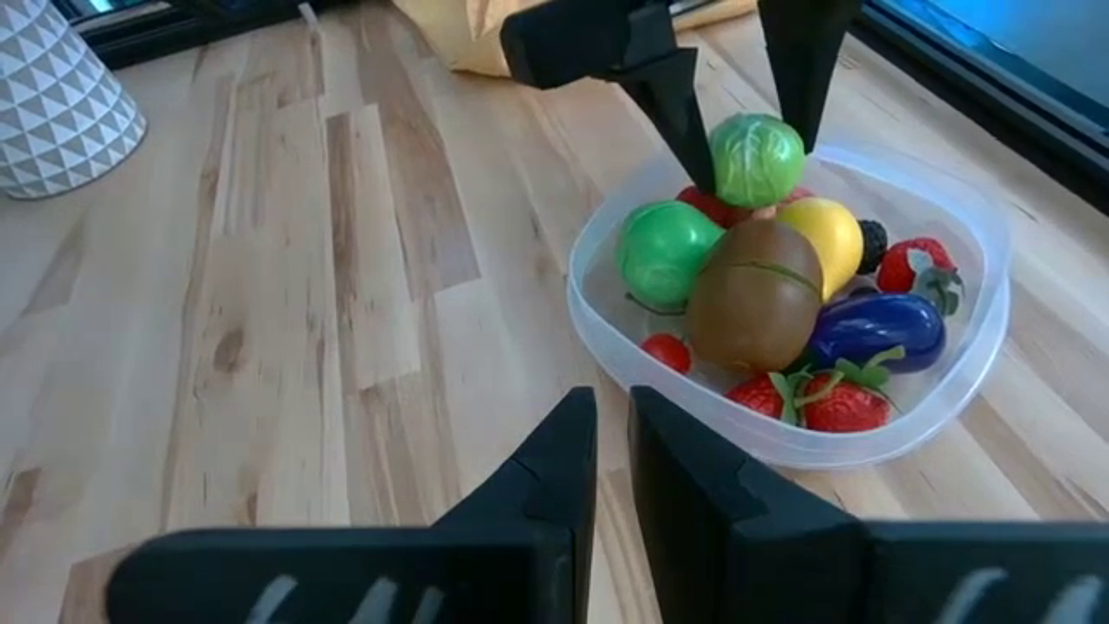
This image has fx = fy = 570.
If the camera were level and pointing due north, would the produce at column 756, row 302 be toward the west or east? East
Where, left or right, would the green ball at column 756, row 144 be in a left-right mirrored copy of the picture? Left
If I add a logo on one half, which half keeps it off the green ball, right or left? Left
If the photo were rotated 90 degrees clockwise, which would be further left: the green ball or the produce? The produce
